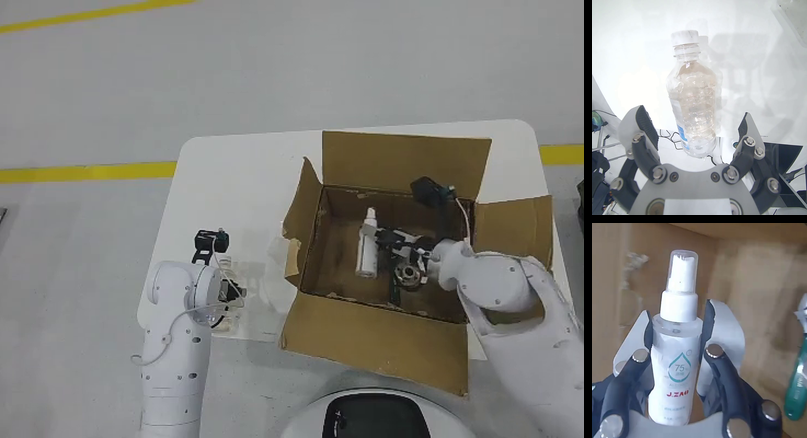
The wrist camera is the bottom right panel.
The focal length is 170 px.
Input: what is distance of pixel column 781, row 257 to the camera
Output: About 19.5 centimetres.
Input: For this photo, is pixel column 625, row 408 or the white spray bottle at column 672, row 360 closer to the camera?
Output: Pixel column 625, row 408.
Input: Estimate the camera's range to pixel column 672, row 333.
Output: About 11.2 centimetres.
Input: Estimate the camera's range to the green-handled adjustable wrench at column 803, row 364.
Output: About 18.7 centimetres.
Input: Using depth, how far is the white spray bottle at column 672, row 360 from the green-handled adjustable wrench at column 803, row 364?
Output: About 14.6 centimetres.
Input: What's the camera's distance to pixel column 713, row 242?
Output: About 24.7 centimetres.
